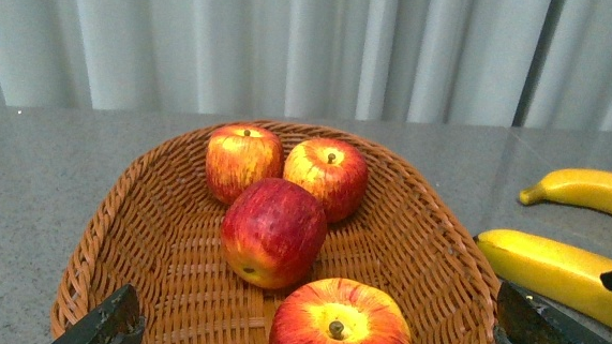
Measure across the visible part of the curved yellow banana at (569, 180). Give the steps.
True size ≈ 3.8 cm
Edge pixels: (567, 203), (571, 168)
Size in the image = √((571 - 567)² + (203 - 168)²) = 35 px
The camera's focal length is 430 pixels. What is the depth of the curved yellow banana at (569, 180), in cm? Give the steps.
Depth = focal length · true size / size in the image = 430 · 3.8 / 35 = 46.7 cm
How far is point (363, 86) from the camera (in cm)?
63.8
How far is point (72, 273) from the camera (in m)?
0.228
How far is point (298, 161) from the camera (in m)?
0.348
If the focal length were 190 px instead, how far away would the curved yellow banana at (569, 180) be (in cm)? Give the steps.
Depth = focal length · true size / size in the image = 190 · 3.8 / 35 = 20.6 cm
